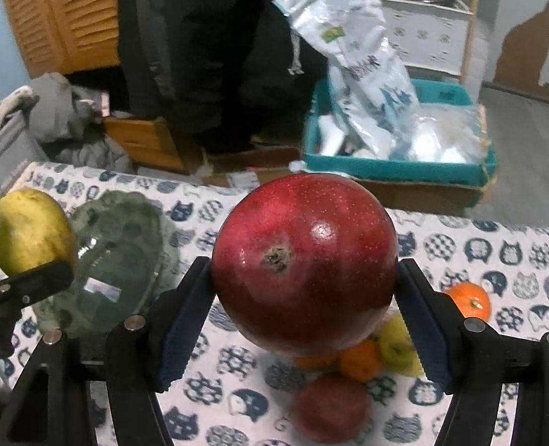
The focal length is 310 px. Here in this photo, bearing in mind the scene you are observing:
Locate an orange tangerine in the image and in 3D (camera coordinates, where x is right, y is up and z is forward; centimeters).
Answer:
(469, 299), at (19.1, -8.3, 25.5)

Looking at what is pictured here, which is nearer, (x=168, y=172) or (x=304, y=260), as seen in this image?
(x=304, y=260)

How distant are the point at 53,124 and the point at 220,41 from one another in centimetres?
60.8

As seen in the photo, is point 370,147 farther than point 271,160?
No

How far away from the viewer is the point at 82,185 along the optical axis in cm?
49.4

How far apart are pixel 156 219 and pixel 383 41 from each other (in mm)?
527

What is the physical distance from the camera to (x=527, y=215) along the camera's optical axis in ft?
2.449

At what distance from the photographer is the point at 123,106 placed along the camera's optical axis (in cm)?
97.3

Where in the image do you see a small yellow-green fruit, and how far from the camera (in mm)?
(396, 343), 238 mm

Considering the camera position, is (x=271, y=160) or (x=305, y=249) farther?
(x=271, y=160)

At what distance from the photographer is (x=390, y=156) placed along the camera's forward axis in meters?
0.510

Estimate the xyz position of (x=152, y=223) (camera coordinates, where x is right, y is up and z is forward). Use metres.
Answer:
(-0.179, -0.005, 0.427)

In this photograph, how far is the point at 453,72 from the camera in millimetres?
566

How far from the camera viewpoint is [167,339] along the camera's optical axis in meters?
0.073

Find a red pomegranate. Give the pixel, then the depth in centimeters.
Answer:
[303,266], 8.8 centimeters

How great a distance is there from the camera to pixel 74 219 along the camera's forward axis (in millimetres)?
428

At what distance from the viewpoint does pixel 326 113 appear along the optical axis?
609 millimetres

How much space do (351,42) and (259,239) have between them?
48.9 cm

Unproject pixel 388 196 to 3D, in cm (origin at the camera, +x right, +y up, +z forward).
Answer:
(20.4, 4.5, 52.1)
